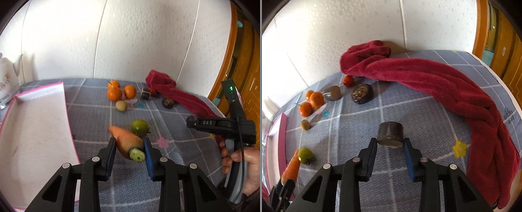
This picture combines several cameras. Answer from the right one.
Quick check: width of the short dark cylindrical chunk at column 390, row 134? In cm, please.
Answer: It measures about 3 cm.
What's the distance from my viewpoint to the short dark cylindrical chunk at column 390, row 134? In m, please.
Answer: Maybe 0.11 m.
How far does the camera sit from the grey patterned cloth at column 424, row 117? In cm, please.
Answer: Close to 15 cm.
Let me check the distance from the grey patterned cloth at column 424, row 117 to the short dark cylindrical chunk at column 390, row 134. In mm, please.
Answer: Roughly 71 mm in a straight line.
